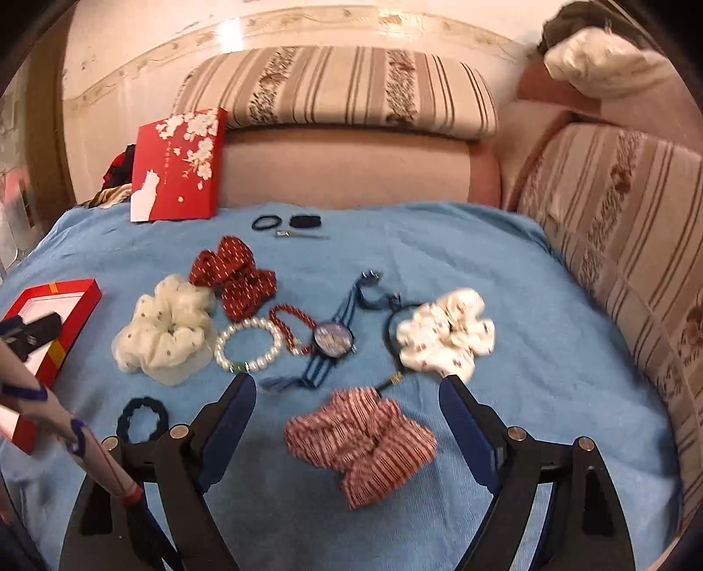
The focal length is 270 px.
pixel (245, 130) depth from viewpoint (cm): 48
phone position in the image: not found
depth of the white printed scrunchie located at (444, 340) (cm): 22
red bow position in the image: (234, 274)
